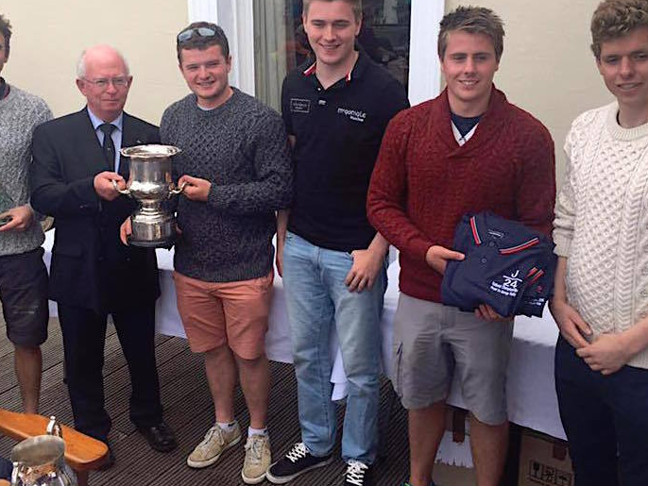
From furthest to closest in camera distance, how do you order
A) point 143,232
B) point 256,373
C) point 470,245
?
point 256,373, point 143,232, point 470,245

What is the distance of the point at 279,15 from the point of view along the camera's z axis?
159 inches

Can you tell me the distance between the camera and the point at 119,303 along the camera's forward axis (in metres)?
2.69

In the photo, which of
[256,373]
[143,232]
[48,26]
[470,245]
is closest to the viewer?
[470,245]

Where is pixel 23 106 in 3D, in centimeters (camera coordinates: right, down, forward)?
(-118, -54, 263)

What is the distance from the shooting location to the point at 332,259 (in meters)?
2.41

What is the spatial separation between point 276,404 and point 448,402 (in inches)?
47.7

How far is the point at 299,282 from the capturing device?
2.50 metres

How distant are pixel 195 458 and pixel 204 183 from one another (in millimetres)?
1241

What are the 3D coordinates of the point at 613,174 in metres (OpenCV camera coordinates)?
(0.75, -0.18, 1.77)

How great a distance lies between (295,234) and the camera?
2499 millimetres

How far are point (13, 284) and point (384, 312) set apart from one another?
1.47 m

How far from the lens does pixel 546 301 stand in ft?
6.23

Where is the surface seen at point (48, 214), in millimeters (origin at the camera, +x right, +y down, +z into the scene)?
(-1029, -106, 2526)

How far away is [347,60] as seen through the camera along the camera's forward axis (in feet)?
7.50

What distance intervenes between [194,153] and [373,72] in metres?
0.71

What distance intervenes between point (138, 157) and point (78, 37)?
2562mm

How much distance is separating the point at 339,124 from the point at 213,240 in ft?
2.14

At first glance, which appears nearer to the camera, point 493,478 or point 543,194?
point 543,194

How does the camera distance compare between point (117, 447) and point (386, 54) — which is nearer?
point (117, 447)

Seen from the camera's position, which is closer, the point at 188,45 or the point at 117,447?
the point at 188,45

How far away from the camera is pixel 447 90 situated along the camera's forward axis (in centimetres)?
208

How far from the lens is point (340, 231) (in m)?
2.39
